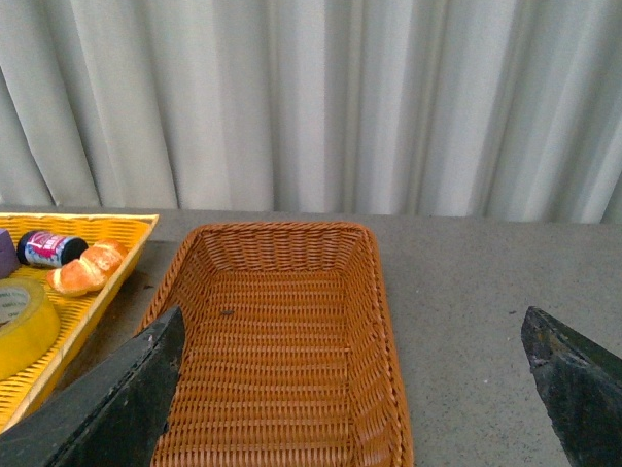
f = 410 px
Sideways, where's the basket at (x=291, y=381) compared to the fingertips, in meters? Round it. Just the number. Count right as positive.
-0.03
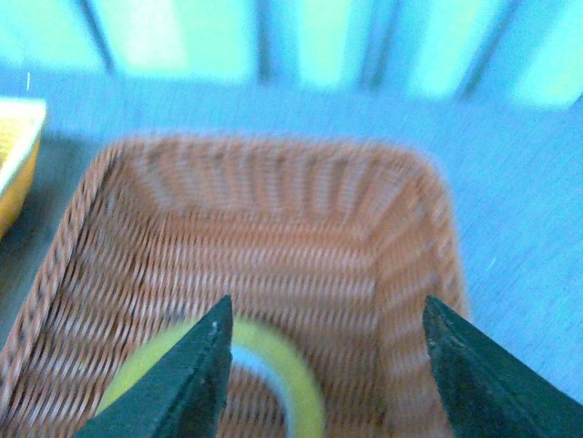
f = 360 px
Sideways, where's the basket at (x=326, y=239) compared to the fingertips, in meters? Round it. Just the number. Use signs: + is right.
0.02
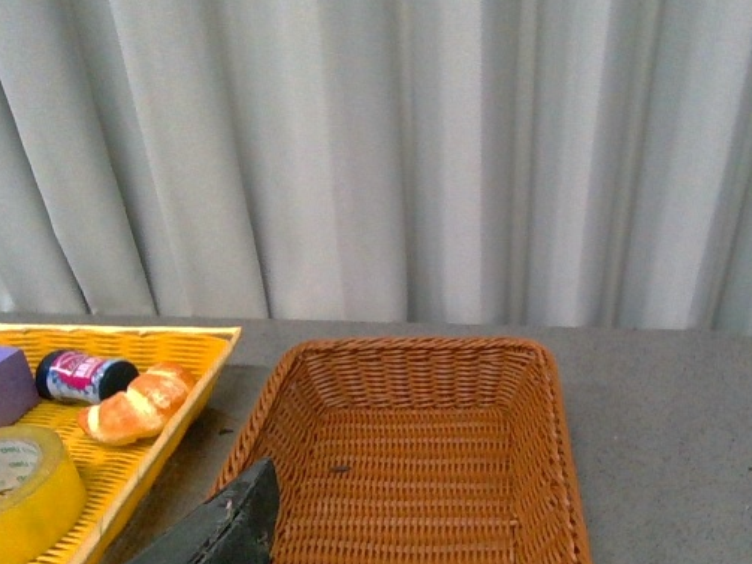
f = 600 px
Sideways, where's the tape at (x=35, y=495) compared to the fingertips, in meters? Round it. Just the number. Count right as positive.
-0.30
